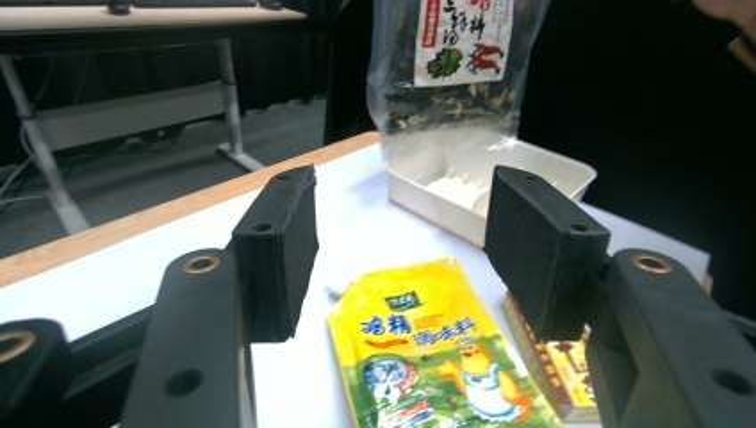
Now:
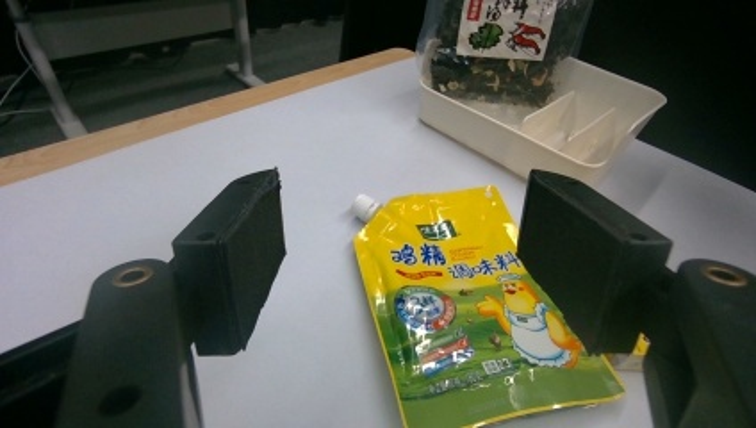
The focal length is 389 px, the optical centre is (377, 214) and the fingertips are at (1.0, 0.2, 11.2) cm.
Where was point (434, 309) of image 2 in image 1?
[398, 375]
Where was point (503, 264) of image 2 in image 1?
[462, 329]
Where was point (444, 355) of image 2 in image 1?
[407, 417]
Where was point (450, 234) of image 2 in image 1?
[414, 304]
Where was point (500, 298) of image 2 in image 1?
[457, 361]
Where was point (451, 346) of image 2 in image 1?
[413, 408]
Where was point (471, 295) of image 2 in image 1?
[432, 359]
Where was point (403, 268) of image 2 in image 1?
[372, 338]
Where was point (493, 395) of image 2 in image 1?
out of view
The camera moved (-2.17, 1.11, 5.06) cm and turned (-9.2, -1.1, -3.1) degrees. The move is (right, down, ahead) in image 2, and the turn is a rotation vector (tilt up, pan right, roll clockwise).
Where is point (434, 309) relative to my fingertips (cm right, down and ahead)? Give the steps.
In image 1: (398, 375)
Lens distortion: small
Without the rotation = (398, 375) rotated by (9.2, 1.1, 3.1) degrees = (398, 307)
Shift in x = 398 - 434 = -36 px
Pixels from centre = 398 - 377 = 21 px
Depth = (focal length * move right - pixels from centre * move ahead) / shift = (389 * (-2.17) - 21 * 5.06) / (-36) = (-844.13 - 106.26) / (-36) = -950.39 / (-36) = 26.4 cm
Right of the camera = (x - centre x) * depth / focal length = (434 - 377) * 26.4 / 389 = 3.9 cm
Down from the camera = (y - centre y) * depth / focal length = (309 - 214) * 26.4 / 389 = 6.4 cm
Offset = (right, down, depth) - fingertips = (3.9, 6.4, 26.4) - (1.0, 0.2, 11.2) = (2.9, 6.2, 15.2) cm
Between the fingers? no
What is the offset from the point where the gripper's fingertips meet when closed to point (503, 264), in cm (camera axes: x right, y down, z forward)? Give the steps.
In image 1: (462, 329)
Lens distortion: small
Without the rotation = (462, 329) rotated by (9.2, 1.1, 3.1) degrees = (462, 268)
Shift in x = 462 - 503 = -41 px
Pixels from centre = 462 - 377 = 85 px
Depth = (focal length * move right - pixels from centre * move ahead) / shift = (389 * (-2.17) - 85 * 5.06) / (-41) = (-844.13 - 430.1) / (-41) = -1274.23 / (-41) = 31.1 cm
Right of the camera = (x - centre x) * depth / focal length = (503 - 377) * 31.1 / 389 = 10.1 cm
Down from the camera = (y - centre y) * depth / focal length = (264 - 214) * 31.1 / 389 = 4.0 cm
Offset = (right, down, depth) - fingertips = (10.1, 4.0, 31.1) - (1.0, 0.2, 11.2) = (9.1, 3.8, 19.9) cm
Between the fingers? no
